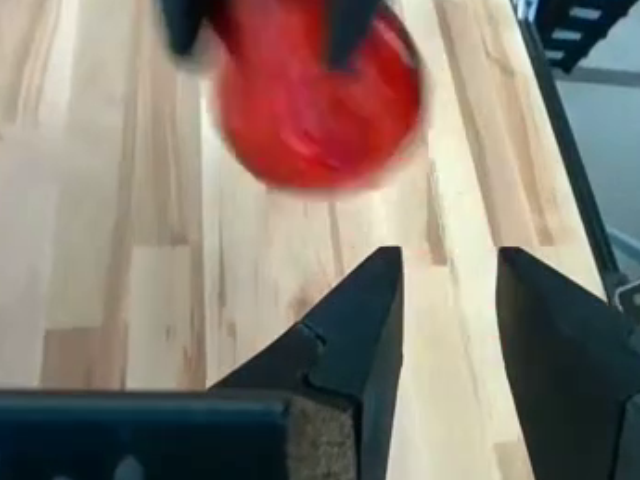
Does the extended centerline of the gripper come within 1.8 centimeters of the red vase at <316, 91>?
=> No
